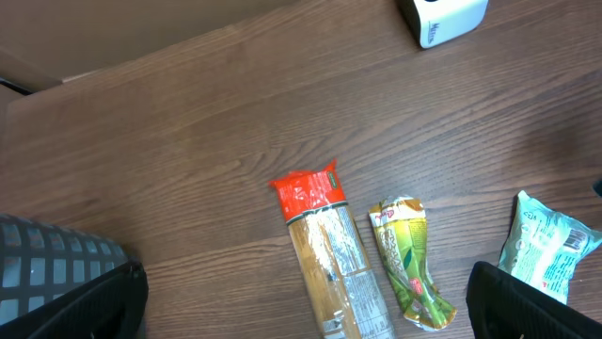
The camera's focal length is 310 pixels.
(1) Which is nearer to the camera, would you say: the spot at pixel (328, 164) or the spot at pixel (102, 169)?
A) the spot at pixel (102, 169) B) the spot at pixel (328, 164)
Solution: B
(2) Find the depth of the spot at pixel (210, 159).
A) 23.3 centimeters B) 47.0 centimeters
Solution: B
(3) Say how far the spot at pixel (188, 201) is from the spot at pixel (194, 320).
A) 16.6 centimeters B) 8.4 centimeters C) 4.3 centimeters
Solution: A
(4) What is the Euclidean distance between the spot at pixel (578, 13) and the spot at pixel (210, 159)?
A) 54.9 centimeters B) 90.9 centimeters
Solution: A
